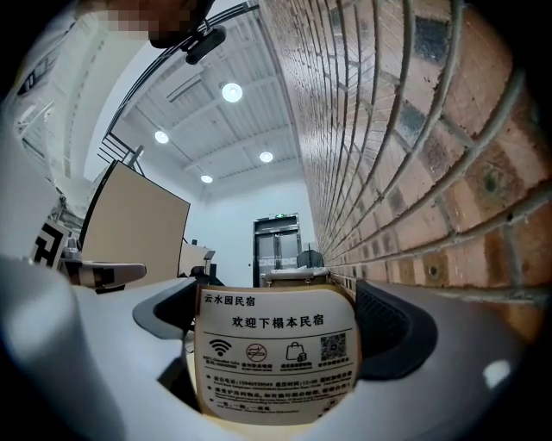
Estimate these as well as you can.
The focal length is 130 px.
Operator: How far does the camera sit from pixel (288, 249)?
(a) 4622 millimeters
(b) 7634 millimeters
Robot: (a)
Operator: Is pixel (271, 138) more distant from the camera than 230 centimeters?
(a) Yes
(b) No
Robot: (a)
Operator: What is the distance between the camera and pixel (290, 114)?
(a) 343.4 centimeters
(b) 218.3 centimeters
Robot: (a)
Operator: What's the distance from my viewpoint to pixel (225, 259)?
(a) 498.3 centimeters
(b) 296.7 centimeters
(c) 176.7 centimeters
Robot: (a)
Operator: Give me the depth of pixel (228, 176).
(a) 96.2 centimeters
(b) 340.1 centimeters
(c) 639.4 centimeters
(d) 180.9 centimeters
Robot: (c)
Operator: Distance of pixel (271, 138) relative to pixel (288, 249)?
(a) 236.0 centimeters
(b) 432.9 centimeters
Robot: (b)
